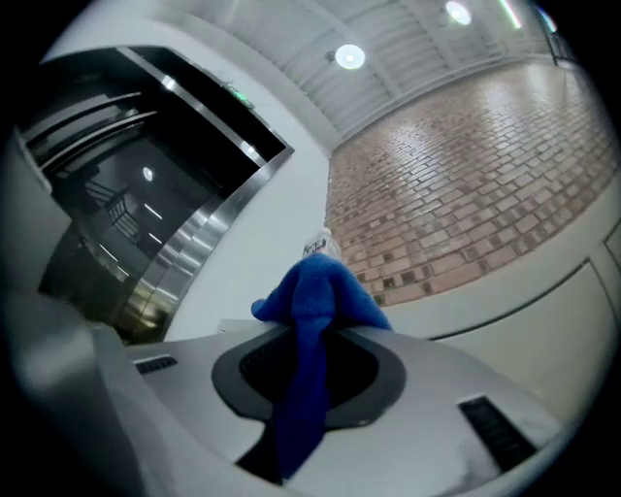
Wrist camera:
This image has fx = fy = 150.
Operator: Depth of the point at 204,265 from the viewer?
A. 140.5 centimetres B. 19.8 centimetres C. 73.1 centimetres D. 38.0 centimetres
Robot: D
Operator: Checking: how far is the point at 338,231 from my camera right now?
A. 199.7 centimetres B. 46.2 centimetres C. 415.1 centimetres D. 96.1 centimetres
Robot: D
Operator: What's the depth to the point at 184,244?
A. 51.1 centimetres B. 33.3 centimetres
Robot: A
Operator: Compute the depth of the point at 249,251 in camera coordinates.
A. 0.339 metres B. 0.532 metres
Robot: B
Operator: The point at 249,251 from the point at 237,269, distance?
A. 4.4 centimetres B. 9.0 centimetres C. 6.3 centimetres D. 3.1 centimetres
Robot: B
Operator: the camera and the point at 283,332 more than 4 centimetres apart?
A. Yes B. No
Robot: A
